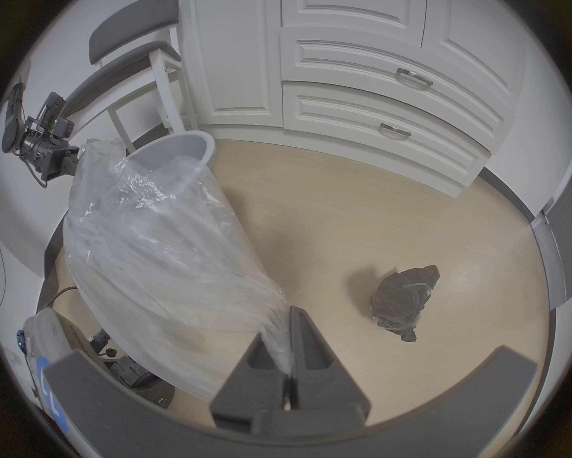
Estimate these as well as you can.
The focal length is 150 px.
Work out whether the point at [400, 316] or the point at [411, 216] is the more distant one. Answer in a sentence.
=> As for the point at [400, 316] and the point at [411, 216], the farther away is the point at [411, 216].
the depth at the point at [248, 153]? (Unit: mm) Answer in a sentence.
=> The point at [248, 153] lies at roughly 587 mm from the camera.
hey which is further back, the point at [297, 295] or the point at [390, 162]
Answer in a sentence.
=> Measured from the camera, the farther of the point at [297, 295] and the point at [390, 162] is the point at [390, 162].
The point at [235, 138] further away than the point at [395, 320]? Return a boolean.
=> True
